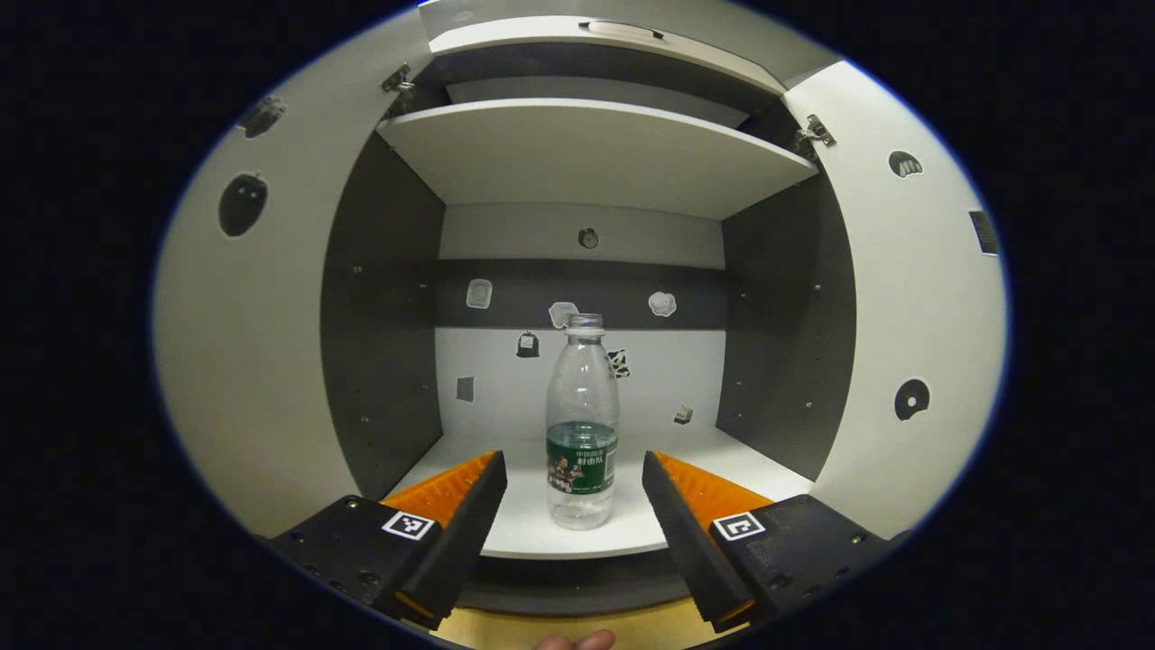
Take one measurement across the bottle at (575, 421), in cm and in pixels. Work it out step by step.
True size ≈ 5.5 cm
Opposite edges: (547, 420), (617, 423)
Apparent size = √((617 - 547)² + (423 - 420)²) = 70 px
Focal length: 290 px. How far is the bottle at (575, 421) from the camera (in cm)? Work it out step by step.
Depth = focal length × true size / apparent size = 290 × 5.5 / 70 = 22.8 cm
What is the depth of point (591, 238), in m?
0.432
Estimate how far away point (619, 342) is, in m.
0.437
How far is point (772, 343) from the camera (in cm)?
33.6
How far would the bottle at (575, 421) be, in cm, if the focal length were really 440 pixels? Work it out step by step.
Depth = focal length × true size / apparent size = 440 × 5.5 / 70 = 34.6 cm
